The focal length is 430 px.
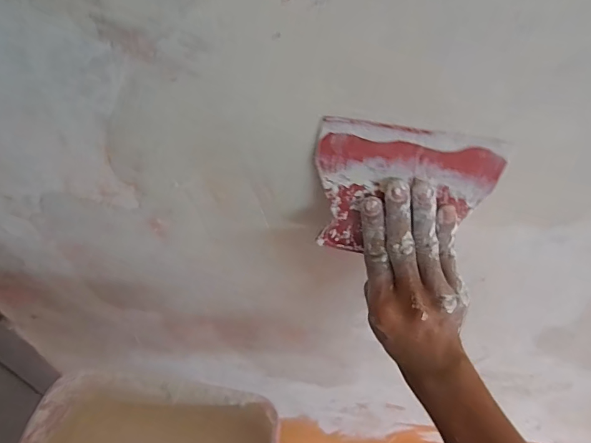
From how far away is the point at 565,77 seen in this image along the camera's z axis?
24.1 centimetres

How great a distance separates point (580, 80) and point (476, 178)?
8.1cm

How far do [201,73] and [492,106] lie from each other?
17.7cm

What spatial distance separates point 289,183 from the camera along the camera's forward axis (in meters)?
0.328

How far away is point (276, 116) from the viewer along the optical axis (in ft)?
0.939

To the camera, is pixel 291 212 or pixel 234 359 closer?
pixel 291 212

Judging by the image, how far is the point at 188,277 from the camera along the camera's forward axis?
47.0 cm

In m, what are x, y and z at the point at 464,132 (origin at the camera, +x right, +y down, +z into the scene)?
(0.106, -0.056, 0.270)

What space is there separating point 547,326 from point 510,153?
0.836 ft

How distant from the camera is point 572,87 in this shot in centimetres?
24.4

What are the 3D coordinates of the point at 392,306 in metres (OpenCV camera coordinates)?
(0.065, 0.058, 0.290)

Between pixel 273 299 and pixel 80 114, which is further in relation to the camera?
pixel 273 299

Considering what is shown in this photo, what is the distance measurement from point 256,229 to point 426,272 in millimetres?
151

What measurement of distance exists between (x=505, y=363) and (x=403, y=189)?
33.8 centimetres

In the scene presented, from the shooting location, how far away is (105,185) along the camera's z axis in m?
0.365

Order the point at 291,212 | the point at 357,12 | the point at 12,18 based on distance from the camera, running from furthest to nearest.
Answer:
the point at 291,212 > the point at 12,18 > the point at 357,12

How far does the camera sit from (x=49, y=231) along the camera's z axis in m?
0.429

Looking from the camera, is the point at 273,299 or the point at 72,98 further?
the point at 273,299

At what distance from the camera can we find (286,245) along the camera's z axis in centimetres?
38.3

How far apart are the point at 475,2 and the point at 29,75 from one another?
0.903ft

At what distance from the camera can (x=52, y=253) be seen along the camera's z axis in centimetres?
46.5

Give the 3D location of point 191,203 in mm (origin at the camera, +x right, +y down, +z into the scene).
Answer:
(-88, -15, 368)

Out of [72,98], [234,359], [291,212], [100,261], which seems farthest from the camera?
[234,359]
